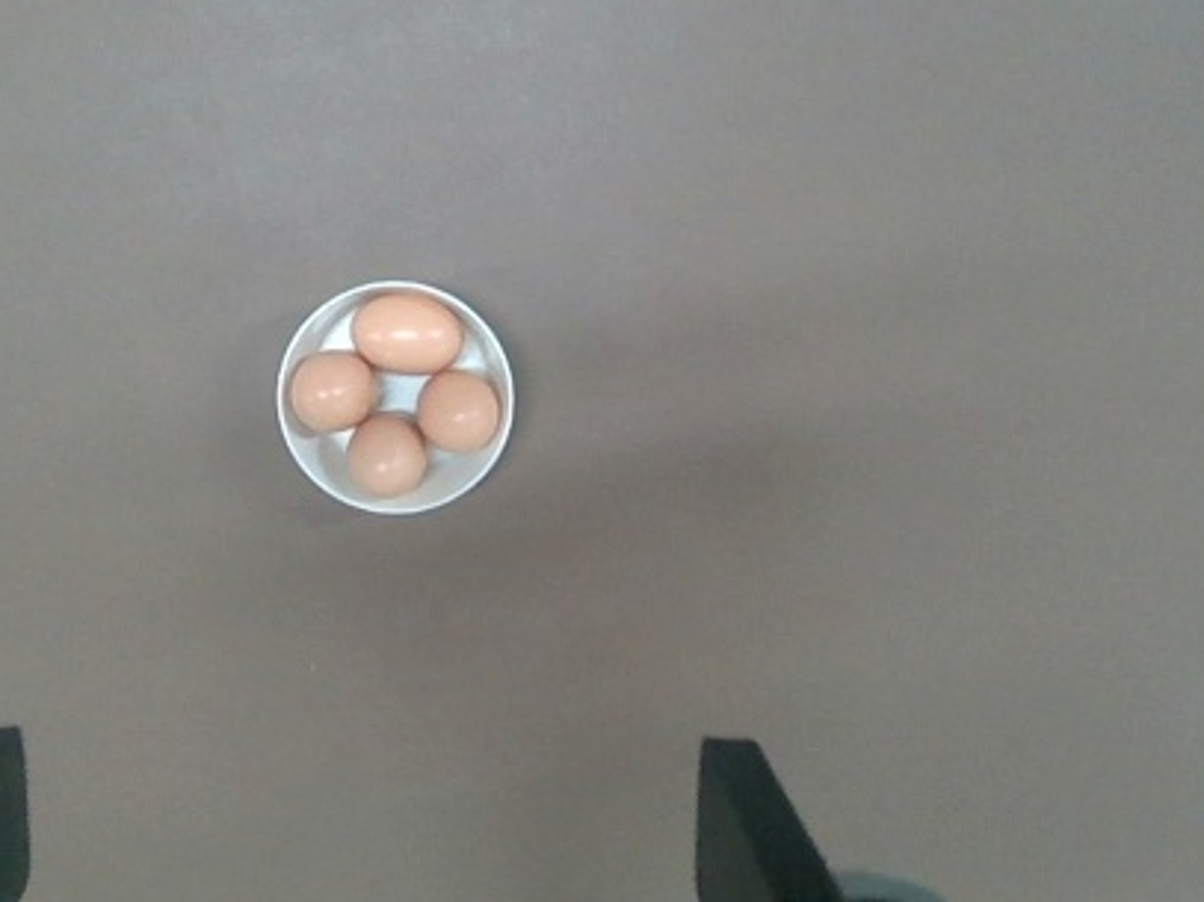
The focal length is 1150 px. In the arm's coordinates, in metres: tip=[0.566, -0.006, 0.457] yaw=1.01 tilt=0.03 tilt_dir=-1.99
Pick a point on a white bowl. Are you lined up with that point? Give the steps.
White bowl: pixel (318, 456)
Going straight down, the gripper lands at: (442, 363)
Offset right in the image ≈ -0.065 m
Offset up in the image ≈ -0.048 m
Image right, in the arm's axes = (cos(yaw), sin(yaw)) = (cos(1.01), sin(1.01)) = (0.532, 0.847)
Image up, in the arm's axes = (-sin(yaw), cos(yaw)) = (-0.847, 0.532)
Move = offset right * image right + offset up * image up = -0.065 * (0.532, 0.847) + (-0.048) * (-0.847, 0.532) = (0.006, -0.081) m
New position = tip + move = (0.566, -0.006) + (0.006, -0.081) = (0.572, -0.087) m
Length of the move = sqrt(0.006^2 + (-0.081)^2) = 0.081 m
Lined up (within 0.02 m)? 0.081 >= 0.02, so no
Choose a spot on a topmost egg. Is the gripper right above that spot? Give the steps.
Topmost egg: pixel (403, 332)
Going straight down, the gripper lands at: (442, 363)
Offset right in the image ≈ -0.019 m
Offset up in the image ≈ 0.017 m
Image right, in the arm's axes = (cos(yaw), sin(yaw)) = (cos(1.01), sin(1.01)) = (0.532, 0.847)
Image up, in the arm's axes = (-sin(yaw), cos(yaw)) = (-0.847, 0.532)
Move = offset right * image right + offset up * image up = -0.019 * (0.532, 0.847) + 0.017 * (-0.847, 0.532) = (-0.025, -0.007) m
New position = tip + move = (0.566, -0.006) + (-0.025, -0.007) = (0.541, -0.013) m
Length of the move = sqrt((-0.025)^2 + (-0.007)^2) = 0.026 m
Lined up (within 0.02 m)? 0.026 >= 0.02, so no
